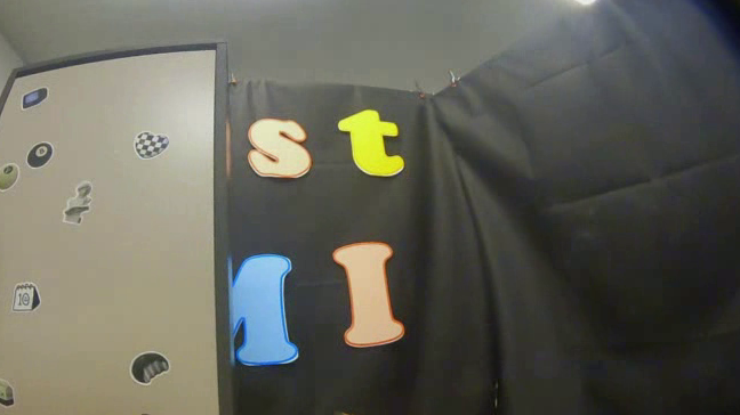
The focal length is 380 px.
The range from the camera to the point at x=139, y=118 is 44.5 cm.
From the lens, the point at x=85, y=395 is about 29.9 cm away.
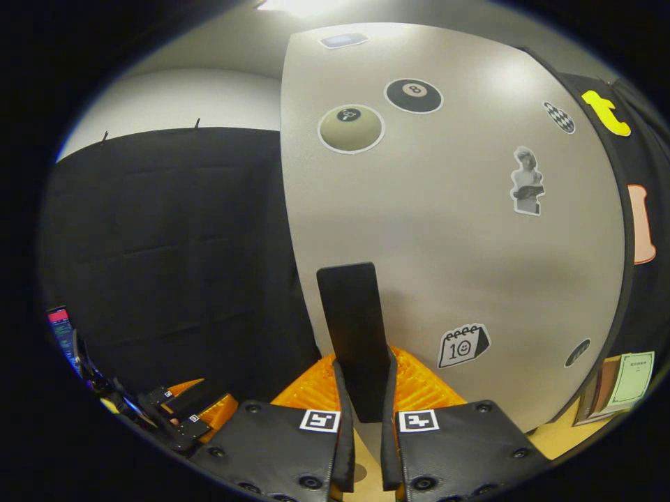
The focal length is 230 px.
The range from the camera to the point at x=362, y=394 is 11.1 cm.
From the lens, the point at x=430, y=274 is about 14.9 cm away.
